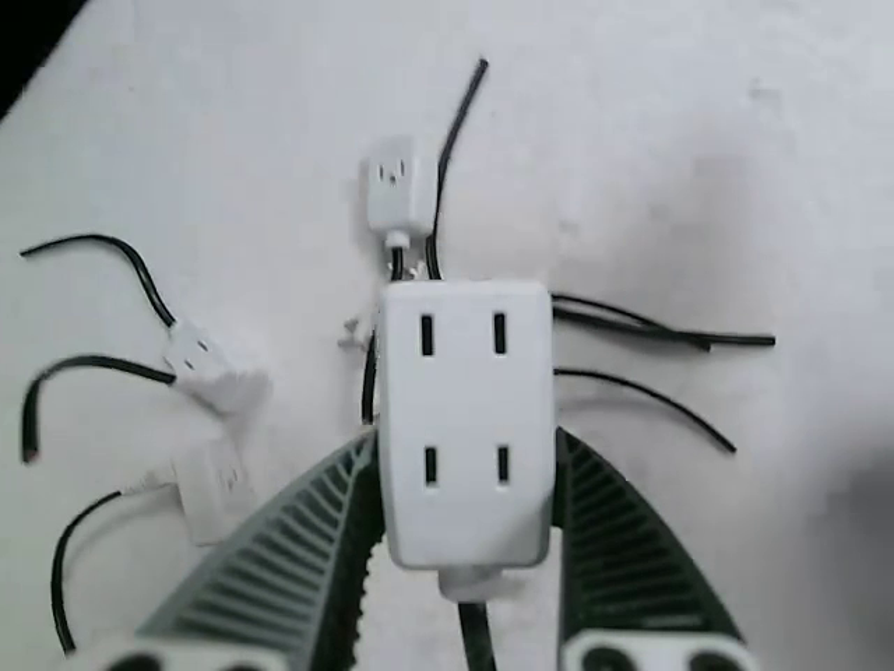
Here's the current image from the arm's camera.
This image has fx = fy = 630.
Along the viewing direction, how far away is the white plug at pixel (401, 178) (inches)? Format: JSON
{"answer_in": 10.9}

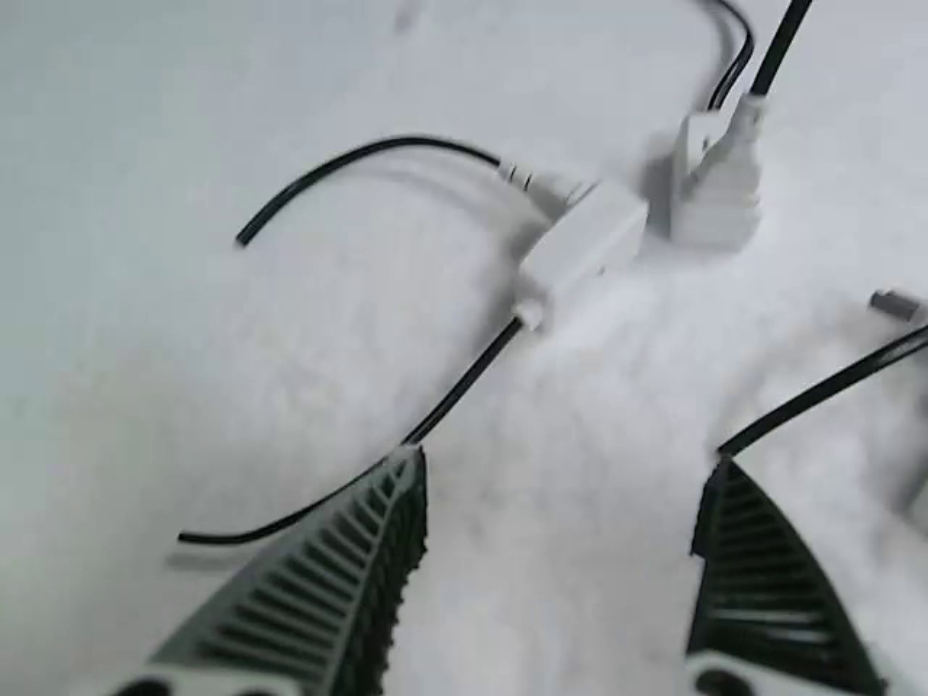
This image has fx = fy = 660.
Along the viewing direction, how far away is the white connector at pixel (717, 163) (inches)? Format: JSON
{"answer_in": 8.0}

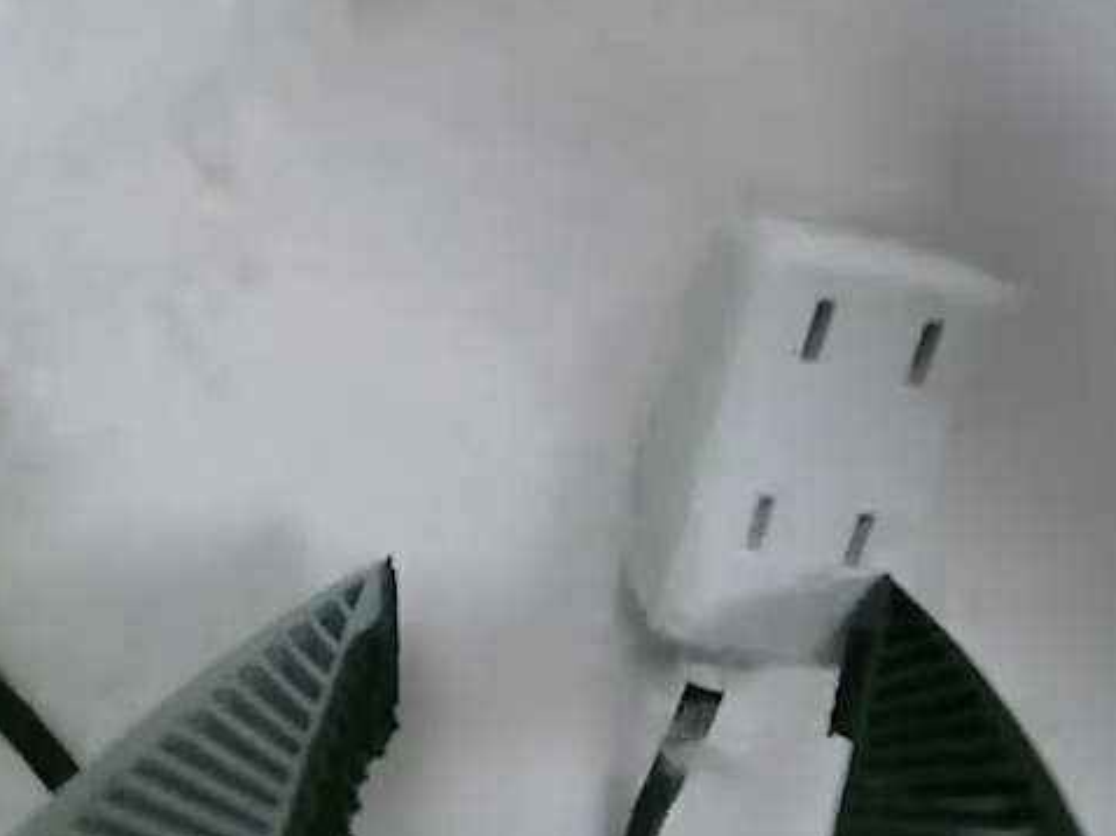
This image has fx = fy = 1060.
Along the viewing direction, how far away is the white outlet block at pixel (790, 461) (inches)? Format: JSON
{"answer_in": 4.9}

